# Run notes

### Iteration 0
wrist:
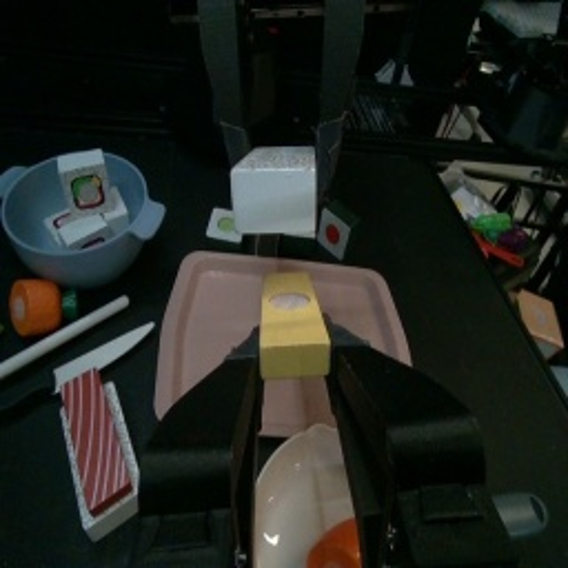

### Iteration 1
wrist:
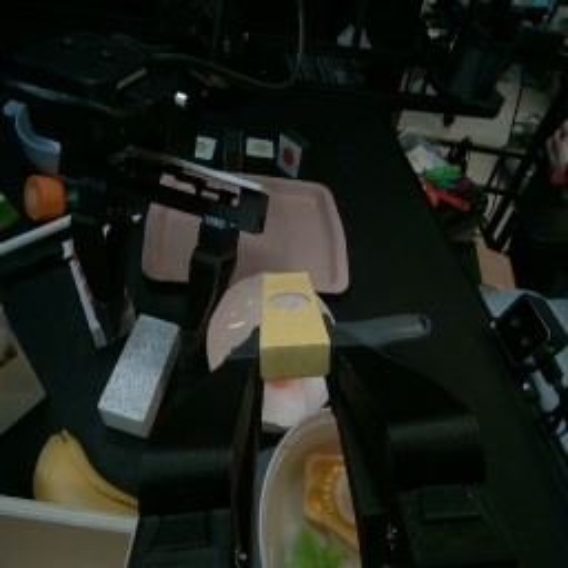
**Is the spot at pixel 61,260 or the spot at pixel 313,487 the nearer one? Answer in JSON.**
{"estimate": "spot at pixel 313,487"}

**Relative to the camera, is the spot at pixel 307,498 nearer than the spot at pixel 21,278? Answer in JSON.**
{"estimate": true}

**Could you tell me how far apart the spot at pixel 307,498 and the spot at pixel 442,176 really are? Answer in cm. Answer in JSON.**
{"estimate_cm": 92.1}

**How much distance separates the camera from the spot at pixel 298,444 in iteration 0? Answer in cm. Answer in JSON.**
{"estimate_cm": 25.6}

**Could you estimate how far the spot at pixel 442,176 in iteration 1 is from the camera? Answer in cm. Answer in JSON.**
{"estimate_cm": 98.0}

